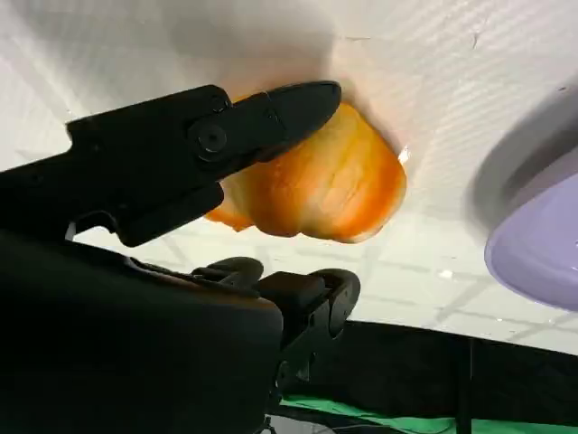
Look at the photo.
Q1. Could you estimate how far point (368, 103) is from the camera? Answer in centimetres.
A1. 14.5

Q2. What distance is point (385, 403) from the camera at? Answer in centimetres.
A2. 66.3

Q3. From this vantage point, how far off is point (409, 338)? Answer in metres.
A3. 0.695

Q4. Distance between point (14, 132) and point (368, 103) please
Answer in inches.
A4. 7.8

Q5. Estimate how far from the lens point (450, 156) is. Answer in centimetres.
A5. 16.4

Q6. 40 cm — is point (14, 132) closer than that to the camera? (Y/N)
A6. Y

